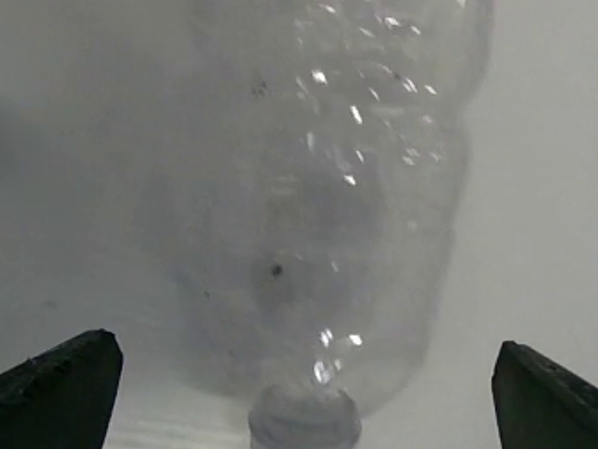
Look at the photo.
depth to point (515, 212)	24.7 centimetres.
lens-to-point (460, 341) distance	25.5 centimetres.
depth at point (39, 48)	16.2 centimetres.
